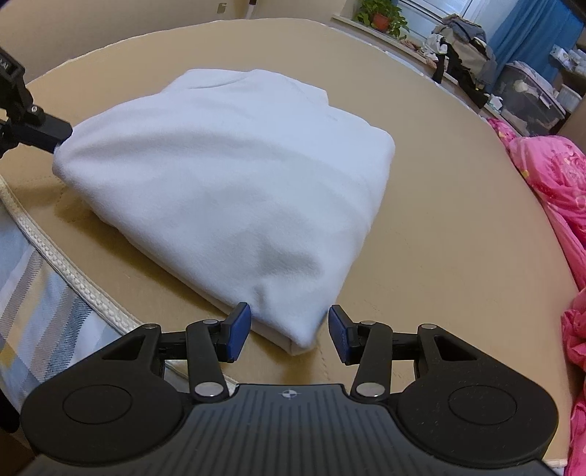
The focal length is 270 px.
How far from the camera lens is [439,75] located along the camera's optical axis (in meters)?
1.463

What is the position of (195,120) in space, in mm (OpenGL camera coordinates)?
(-76, 101, -192)

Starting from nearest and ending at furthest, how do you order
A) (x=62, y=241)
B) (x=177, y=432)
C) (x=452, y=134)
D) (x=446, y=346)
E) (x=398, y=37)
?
(x=177, y=432), (x=446, y=346), (x=62, y=241), (x=452, y=134), (x=398, y=37)

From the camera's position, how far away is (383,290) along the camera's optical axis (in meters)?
0.240

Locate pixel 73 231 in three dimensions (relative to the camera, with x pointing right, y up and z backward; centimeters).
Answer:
(-17.7, 1.3, -17.1)

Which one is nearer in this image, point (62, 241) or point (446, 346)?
point (446, 346)

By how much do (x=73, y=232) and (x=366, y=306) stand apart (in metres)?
0.253

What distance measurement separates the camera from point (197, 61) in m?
0.397

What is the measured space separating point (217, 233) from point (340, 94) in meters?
0.454

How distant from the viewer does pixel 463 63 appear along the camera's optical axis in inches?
56.79

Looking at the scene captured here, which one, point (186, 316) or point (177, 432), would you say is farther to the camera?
point (186, 316)

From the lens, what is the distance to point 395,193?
33.6 cm

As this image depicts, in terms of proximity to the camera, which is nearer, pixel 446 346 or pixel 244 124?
pixel 446 346

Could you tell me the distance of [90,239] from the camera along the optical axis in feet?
0.572

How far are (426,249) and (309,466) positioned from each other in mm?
302

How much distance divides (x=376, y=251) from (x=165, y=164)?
0.674 ft

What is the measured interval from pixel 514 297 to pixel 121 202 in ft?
1.671

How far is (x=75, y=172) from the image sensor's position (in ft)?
0.498

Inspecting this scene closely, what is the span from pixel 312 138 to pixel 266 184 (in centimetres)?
7.6

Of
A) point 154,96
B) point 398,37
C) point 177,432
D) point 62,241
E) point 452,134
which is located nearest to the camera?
point 177,432

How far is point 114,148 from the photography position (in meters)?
0.165

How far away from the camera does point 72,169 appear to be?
15.1 centimetres

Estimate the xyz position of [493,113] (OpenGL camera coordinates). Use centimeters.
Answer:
(150.5, 99.6, -144.1)
